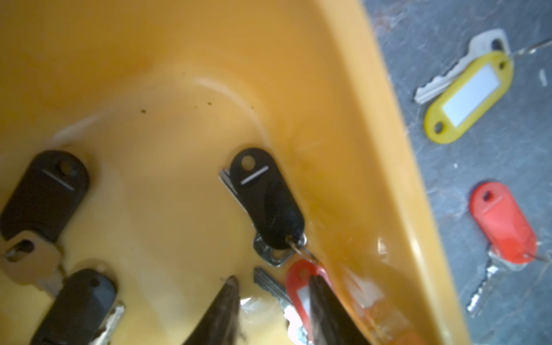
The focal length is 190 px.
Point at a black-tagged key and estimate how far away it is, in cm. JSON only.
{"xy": [265, 197], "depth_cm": 9.0}
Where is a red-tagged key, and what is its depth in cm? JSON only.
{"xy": [497, 213], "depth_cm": 10.5}
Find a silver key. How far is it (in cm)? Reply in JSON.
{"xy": [501, 267], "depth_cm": 11.4}
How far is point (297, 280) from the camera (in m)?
0.094
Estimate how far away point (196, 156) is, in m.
0.090
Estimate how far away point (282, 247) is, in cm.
9.4
